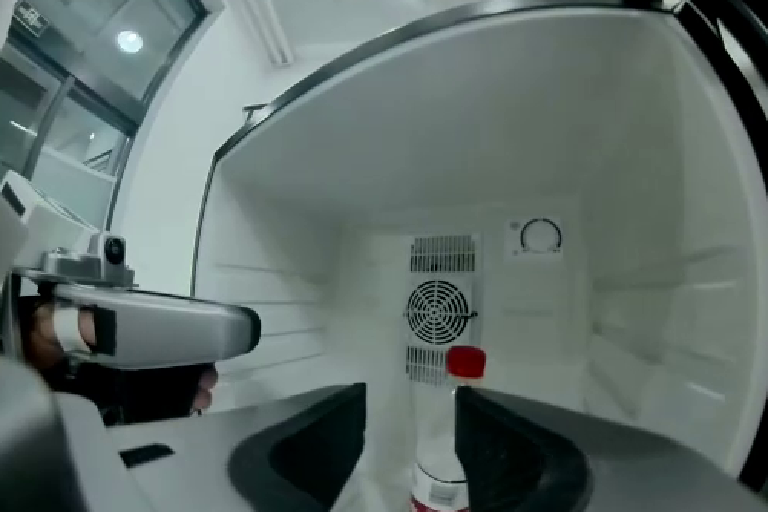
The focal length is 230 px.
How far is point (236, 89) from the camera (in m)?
2.347
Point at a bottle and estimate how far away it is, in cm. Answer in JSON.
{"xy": [434, 482], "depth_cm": 26.2}
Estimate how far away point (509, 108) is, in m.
0.123
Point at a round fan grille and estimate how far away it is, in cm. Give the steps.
Position in the image: (439, 313)
Edges: (415, 290), (460, 335)
Apparent size = √((460 - 415)² + (335 - 290)²) = 64 px
Physical size ≈ 8.1 cm
Distance = focal length × physical size / apparent size = 230 × 8.1 / 64 = 29.1 cm
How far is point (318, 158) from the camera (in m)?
0.191
